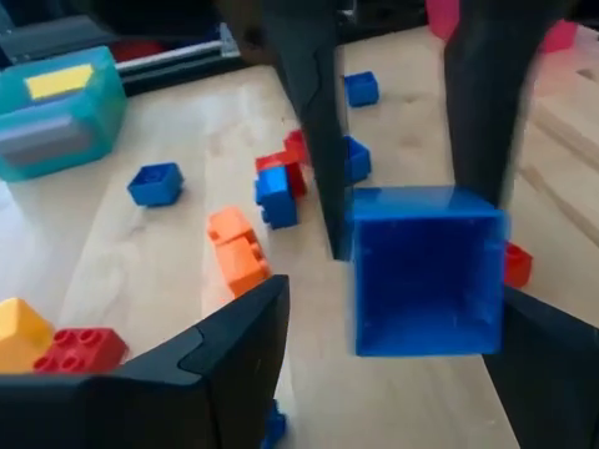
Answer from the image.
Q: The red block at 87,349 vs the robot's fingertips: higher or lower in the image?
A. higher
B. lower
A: B
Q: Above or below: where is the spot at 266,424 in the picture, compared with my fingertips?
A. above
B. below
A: B
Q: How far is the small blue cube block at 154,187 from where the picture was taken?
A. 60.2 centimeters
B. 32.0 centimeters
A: B
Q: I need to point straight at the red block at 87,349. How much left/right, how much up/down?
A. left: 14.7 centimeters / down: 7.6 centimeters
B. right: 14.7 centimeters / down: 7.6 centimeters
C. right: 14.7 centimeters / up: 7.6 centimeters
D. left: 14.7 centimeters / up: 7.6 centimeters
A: A
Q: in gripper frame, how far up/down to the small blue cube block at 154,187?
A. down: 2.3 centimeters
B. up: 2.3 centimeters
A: A
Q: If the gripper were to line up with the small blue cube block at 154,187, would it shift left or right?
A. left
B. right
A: A
